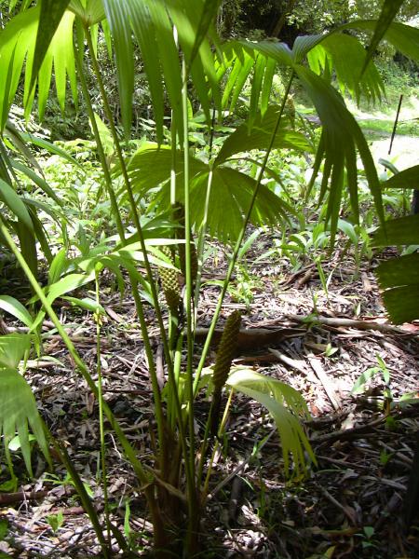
Along the viewing direction, how far away is the dead stick at <350, 324>?
1) 2.0 metres
2) 5.5 metres
3) 9.2 metres
4) 3.3 metres
4

How far does the plant stem at <190, 328> lie from the point of view of this shot?
1) 2.0 metres
2) 2.9 metres
3) 1.4 metres
1

Which object lies further away from the lens, the fan-shaped palm leaf at <222, 184> or the slender green stalk at <151, 279>?
1) the fan-shaped palm leaf
2) the slender green stalk
1

Tell me how far into the scene the green leaf at <338, 146> sits, measured from the camera.
1) 0.9 metres
2) 1.7 metres
3) 0.5 metres
2

